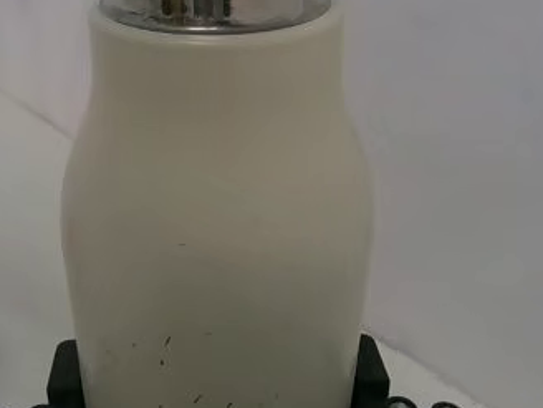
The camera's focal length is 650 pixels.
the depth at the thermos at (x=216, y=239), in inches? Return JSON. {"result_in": 4.5}
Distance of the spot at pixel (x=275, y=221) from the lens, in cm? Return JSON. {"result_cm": 11.5}
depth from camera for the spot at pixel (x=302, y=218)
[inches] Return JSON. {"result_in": 4.6}
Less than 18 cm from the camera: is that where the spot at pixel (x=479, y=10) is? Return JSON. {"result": false}
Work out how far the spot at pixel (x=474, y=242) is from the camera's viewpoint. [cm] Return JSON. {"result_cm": 42.0}
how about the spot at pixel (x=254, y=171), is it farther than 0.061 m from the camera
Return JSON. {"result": true}
